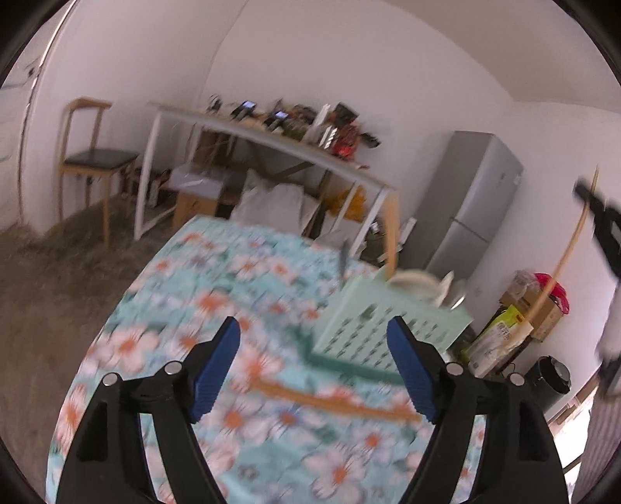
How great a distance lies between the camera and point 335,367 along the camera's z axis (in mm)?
282

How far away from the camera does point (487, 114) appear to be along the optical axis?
1.747 metres

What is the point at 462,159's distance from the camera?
5.590 feet

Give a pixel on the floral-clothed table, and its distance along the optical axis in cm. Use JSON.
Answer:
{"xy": [241, 279], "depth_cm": 34.5}

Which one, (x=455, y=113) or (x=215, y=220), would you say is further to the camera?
(x=455, y=113)

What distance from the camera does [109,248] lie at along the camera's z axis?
2.871 ft

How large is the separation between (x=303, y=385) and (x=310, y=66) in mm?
2349

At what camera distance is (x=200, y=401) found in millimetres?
62

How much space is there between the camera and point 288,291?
0.374 meters

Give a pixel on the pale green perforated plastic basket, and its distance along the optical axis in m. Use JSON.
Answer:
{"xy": [370, 331], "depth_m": 0.261}

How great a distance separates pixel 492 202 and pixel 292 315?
7.163ft

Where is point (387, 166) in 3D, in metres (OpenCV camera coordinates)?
(0.732, -0.897, 2.066)

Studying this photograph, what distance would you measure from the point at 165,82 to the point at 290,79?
1.083m

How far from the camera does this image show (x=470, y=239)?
1792 millimetres

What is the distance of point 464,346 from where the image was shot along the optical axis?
148.7 cm

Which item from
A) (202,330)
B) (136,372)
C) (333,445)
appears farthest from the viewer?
(202,330)

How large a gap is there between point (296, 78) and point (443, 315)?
224.3cm

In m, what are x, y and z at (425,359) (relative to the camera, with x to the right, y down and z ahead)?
(0.043, 0.037, 0.077)

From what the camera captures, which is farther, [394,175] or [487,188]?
[394,175]
